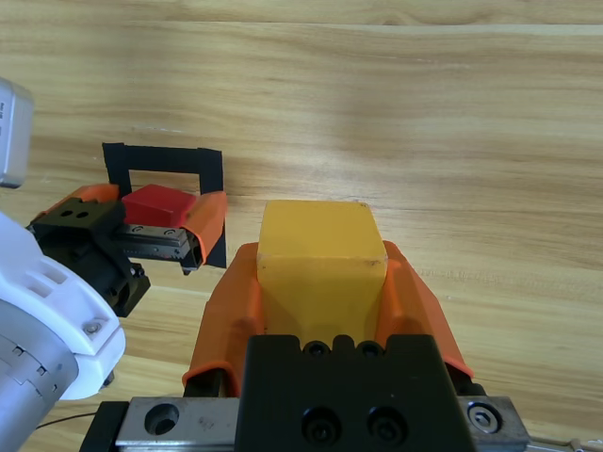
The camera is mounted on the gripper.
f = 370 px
<question>The point at 153,73 is how far from the camera?</question>
<answer>~26.9 cm</answer>
<question>Taking depth into account, what's the distance between the point at 295,218 and the point at 195,303?</question>
<answer>~24.4 cm</answer>
<question>What distance is the point at 95,207 from the camera at?</question>
<answer>~20.5 cm</answer>
<question>How far back from the lens is the point at 191,221?</question>
<answer>~24.0 cm</answer>
